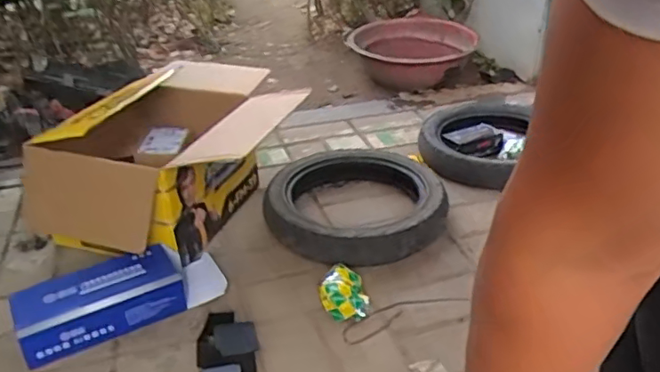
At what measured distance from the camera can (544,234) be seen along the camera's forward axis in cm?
27.7

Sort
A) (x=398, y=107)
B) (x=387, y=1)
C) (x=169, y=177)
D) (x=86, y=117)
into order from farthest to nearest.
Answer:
1. (x=387, y=1)
2. (x=398, y=107)
3. (x=86, y=117)
4. (x=169, y=177)

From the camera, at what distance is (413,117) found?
4.976ft

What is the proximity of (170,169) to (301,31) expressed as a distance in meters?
1.58

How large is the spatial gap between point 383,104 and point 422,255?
0.72 metres

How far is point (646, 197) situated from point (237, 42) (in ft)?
6.81

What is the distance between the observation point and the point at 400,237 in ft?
3.24

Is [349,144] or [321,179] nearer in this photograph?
[321,179]

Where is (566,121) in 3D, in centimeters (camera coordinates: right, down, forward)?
(10.7, -2.9, 25.8)

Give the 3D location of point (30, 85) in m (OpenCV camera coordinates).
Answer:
(-0.771, -0.258, 1.470)

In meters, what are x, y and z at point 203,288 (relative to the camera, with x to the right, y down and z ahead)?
(-0.210, 0.171, 0.948)

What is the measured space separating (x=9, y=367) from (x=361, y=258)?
0.55 meters

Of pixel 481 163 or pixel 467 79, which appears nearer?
pixel 481 163

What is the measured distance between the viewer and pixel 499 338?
32.8cm

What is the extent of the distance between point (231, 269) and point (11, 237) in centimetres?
44.5

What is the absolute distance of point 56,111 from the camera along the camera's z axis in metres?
1.49

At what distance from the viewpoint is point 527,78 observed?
175.0 centimetres

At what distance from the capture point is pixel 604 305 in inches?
11.94

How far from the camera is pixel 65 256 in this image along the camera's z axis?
105.0 centimetres

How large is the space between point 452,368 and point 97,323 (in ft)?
1.69

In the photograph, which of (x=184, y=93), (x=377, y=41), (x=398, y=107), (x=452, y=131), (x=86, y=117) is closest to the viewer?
(x=86, y=117)

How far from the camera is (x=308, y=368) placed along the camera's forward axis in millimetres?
805
